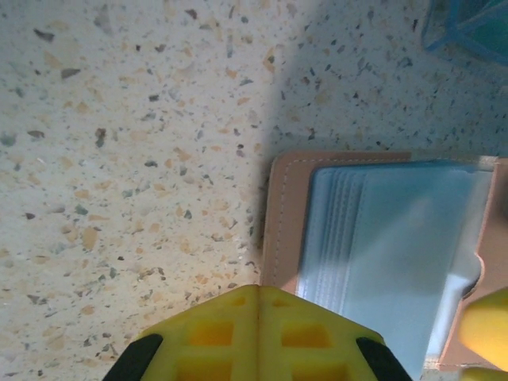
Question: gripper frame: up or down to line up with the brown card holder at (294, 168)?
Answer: up

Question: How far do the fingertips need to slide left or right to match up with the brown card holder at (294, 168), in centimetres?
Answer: 1.0 right

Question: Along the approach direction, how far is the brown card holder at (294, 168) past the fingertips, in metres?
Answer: 0.016

